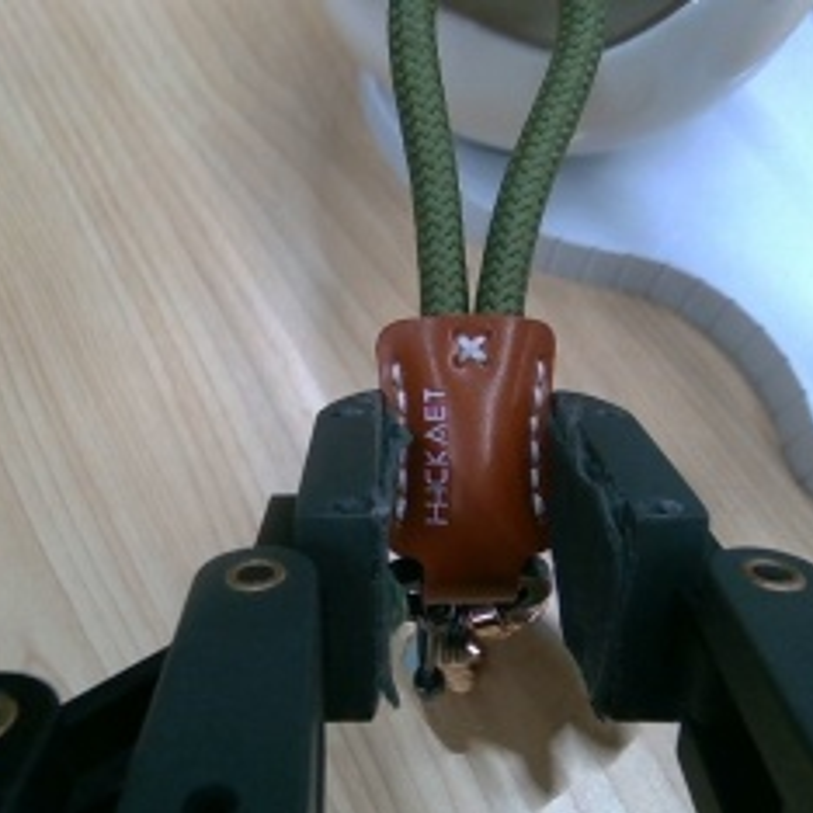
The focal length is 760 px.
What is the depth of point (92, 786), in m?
0.063
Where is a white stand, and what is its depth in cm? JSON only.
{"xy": [703, 217], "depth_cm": 21.9}
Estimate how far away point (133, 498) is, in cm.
18.4
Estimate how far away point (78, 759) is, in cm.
6.4
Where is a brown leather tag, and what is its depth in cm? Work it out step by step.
Pixel: (463, 363)
Opposite edges: (465, 317), (465, 602)
Apparent size = 602 - 317 = 285 px
Physical size ≈ 3.7 cm
Depth = focal length · physical size / apparent size = 760 · 3.7 / 285 = 9.9 cm
